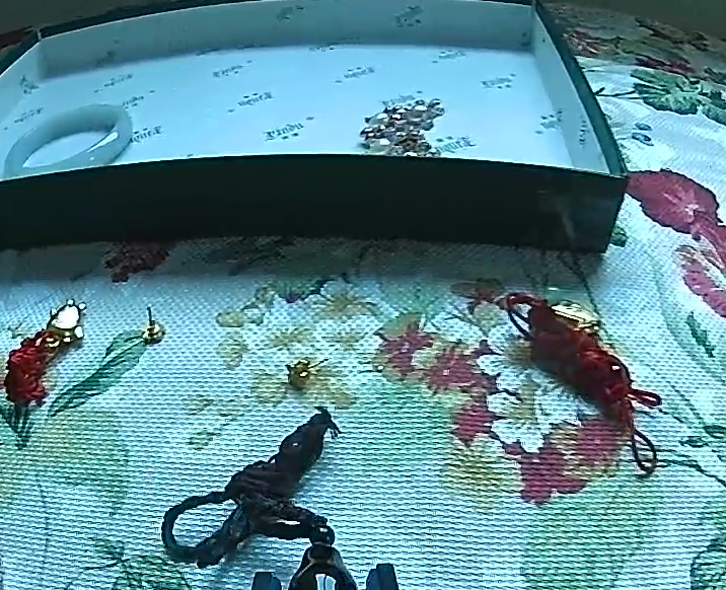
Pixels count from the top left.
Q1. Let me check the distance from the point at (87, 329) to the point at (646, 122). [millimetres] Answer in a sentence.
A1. The estimated distance from the point at (646, 122) to the point at (87, 329) is 285 millimeters.

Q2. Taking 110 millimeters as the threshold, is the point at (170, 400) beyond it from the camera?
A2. Yes

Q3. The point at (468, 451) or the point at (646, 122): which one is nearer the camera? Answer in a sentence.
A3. In the depth comparison of the point at (468, 451) and the point at (646, 122), the closer one is the point at (468, 451).

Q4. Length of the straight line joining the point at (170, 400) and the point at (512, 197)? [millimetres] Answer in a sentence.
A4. Going straight from the point at (170, 400) to the point at (512, 197) covers 129 millimeters.

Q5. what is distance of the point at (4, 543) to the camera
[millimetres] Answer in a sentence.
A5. Along the camera's viewing axis, the point at (4, 543) is 144 millimeters out.

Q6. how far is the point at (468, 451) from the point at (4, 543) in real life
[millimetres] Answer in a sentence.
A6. The point at (468, 451) lies at a distance from the point at (4, 543) of about 134 millimeters.

